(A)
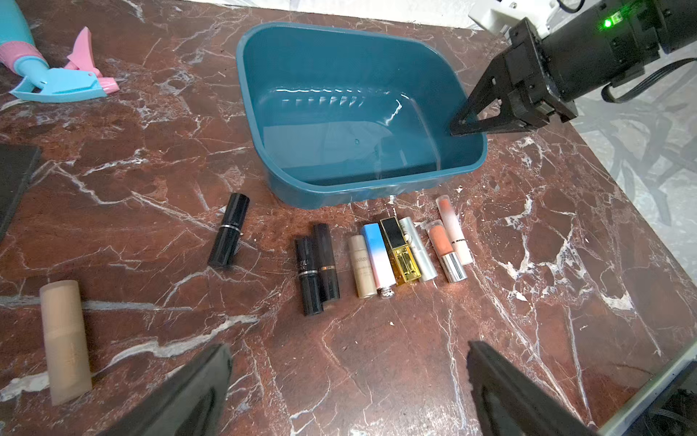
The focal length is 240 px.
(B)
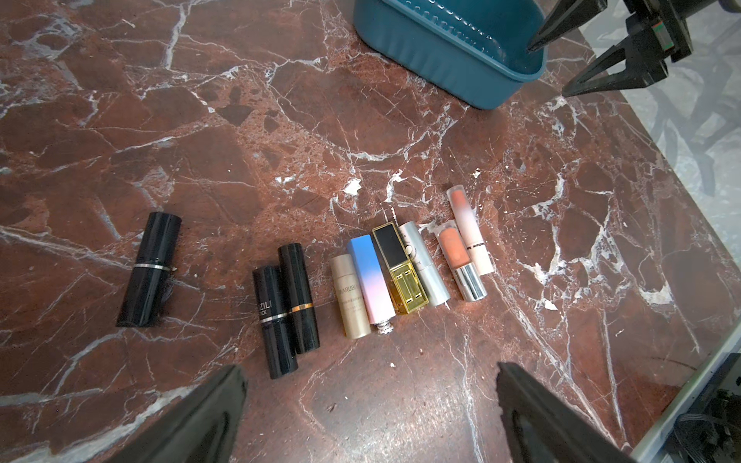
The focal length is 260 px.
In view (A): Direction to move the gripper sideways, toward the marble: right.
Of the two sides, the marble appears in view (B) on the left.
